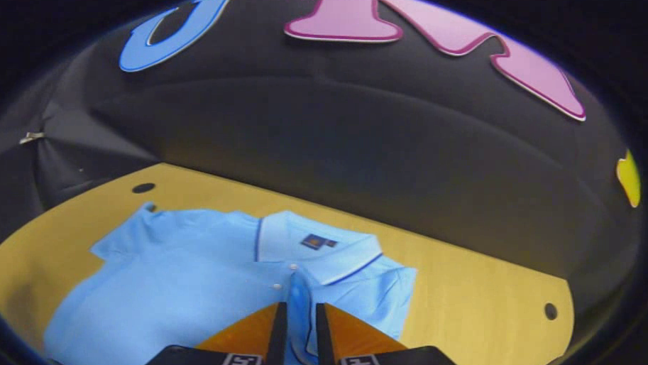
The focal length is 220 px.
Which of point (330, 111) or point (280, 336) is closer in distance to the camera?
point (280, 336)

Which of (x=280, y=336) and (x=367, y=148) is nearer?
(x=280, y=336)

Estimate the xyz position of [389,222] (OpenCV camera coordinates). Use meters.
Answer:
(0.117, 0.076, 0.364)

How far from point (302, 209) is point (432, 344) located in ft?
1.048

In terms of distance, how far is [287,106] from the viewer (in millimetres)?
293

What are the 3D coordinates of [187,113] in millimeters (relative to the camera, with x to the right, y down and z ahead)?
(-276, -189, 359)

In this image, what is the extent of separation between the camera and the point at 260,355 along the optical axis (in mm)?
57

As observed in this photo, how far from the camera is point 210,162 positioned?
1.428 feet

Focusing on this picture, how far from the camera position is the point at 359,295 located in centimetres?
20.7

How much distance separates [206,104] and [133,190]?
289mm

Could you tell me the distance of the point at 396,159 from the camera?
0.285 m

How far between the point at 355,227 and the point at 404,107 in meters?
0.233

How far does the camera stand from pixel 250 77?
27.4 cm

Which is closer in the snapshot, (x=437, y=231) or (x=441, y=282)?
(x=441, y=282)

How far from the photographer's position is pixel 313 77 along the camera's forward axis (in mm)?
252

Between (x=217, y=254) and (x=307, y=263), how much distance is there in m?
0.116

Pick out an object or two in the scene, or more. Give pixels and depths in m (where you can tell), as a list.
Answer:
- tabletop [550, 310]
- collar [316, 243]: 0.287 m
- shirt [181, 289]: 0.166 m

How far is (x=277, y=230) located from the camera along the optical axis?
0.298 m
